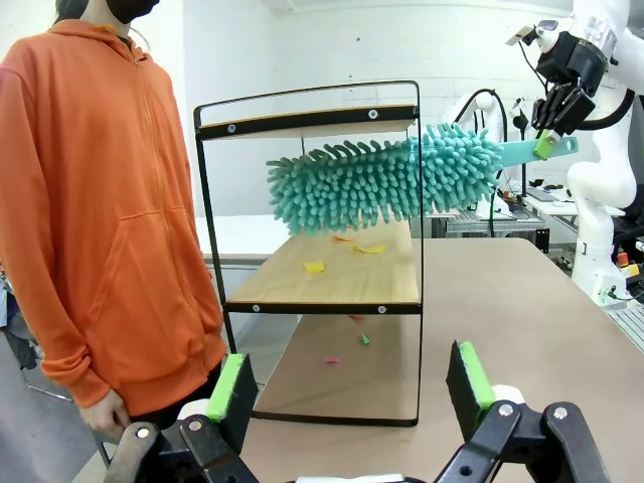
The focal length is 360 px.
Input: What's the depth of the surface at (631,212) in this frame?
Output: The estimated depth of the surface at (631,212) from the camera is 200.1 cm.
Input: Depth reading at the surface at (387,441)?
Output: The surface at (387,441) is at a depth of 36.5 cm.
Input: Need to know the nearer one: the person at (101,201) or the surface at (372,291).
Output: Looking at the person at (101,201) and the surface at (372,291), the camera sits closer to the surface at (372,291).
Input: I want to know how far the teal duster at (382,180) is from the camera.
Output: The distance from the camera to the teal duster at (382,180) is 37.4 cm.
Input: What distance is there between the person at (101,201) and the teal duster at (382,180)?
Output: The vector from the person at (101,201) to the teal duster at (382,180) has a length of 37.0 cm.
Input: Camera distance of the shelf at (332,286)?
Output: The camera sees the shelf at (332,286) at a depth of 38.6 cm.
